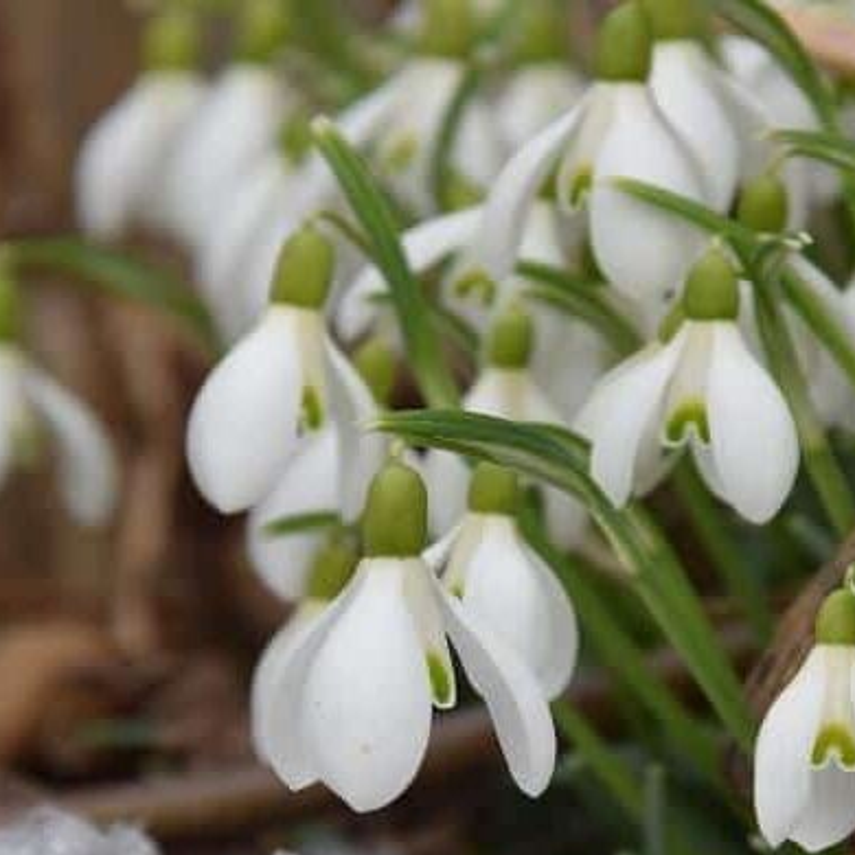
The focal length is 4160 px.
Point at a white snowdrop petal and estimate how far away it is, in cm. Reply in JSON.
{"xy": [369, 691], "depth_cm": 34.7}
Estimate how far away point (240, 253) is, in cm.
46.0
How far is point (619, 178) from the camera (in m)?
0.38
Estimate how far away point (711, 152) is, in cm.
39.3
